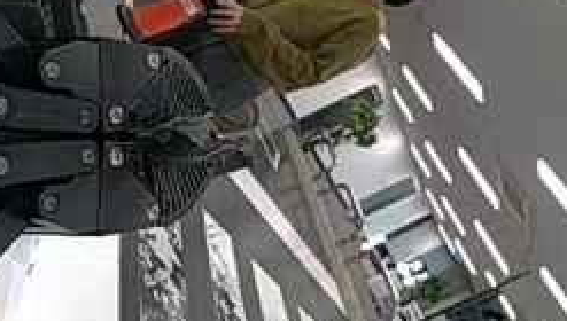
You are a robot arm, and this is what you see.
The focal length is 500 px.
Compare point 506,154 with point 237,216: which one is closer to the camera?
Point 237,216

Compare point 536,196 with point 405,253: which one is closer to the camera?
Point 536,196

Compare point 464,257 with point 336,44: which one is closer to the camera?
Point 336,44

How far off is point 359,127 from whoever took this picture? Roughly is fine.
Approximately 8.4 m

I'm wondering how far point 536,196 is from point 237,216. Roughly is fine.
Approximately 3.3 m

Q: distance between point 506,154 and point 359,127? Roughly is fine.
Approximately 3.2 m

